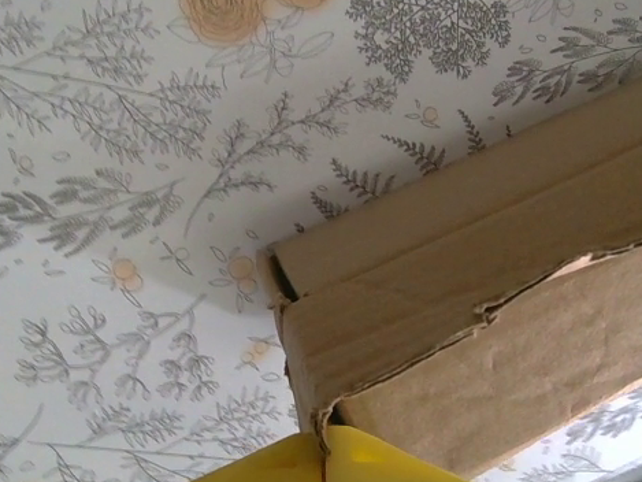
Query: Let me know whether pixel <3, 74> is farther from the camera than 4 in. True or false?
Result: True
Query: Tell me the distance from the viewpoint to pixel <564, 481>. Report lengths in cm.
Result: Approximately 31.6 cm
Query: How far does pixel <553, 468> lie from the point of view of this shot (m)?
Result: Approximately 0.314 m
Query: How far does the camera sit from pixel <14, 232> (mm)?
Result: Approximately 255 mm
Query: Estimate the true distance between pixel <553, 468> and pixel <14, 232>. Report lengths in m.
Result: Approximately 0.326 m
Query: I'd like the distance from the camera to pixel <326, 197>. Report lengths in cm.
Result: Approximately 27.6 cm
